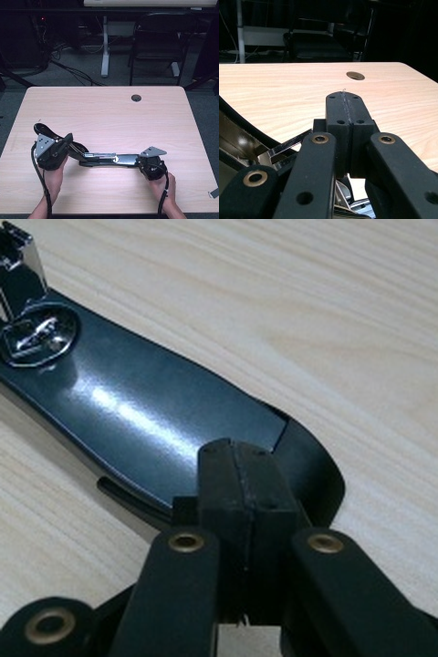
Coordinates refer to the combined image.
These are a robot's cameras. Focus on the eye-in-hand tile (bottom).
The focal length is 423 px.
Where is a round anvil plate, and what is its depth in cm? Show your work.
Position in the image: (35, 336)
Edges: (0, 352), (78, 323)
Apparent size = √((78 − 0)² + (352 − 323)²) = 83 px
Real size ≈ 2.7 cm
Depth = focal length × real size / apparent size = 423 × 2.7 / 83 = 13.8 cm
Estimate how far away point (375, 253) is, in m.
0.188
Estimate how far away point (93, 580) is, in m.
0.118
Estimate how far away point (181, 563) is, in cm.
6.5
